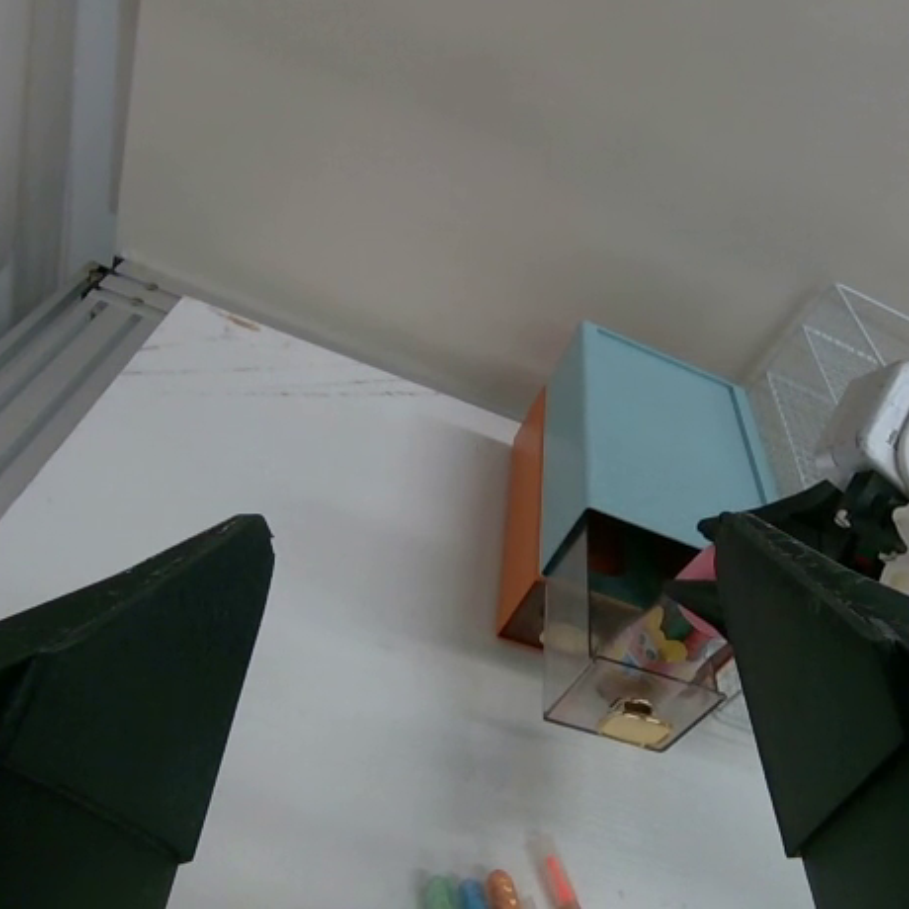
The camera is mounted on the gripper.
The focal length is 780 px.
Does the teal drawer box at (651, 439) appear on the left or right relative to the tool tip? Right.
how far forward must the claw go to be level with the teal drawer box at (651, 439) 0.272 meters.
